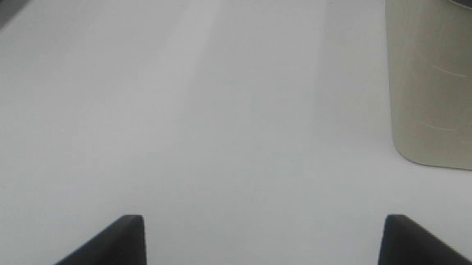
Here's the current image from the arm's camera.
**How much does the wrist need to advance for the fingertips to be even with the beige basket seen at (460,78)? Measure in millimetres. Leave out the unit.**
218

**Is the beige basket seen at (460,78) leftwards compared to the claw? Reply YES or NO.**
NO

